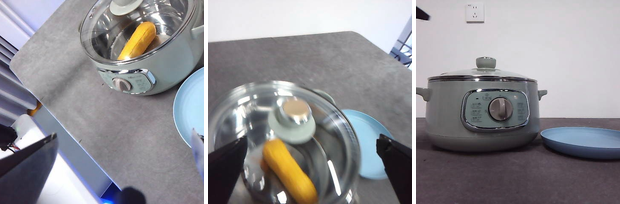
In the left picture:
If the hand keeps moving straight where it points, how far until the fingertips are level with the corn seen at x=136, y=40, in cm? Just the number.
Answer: 31.2
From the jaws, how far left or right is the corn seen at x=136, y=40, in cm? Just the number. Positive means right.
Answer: 2.4
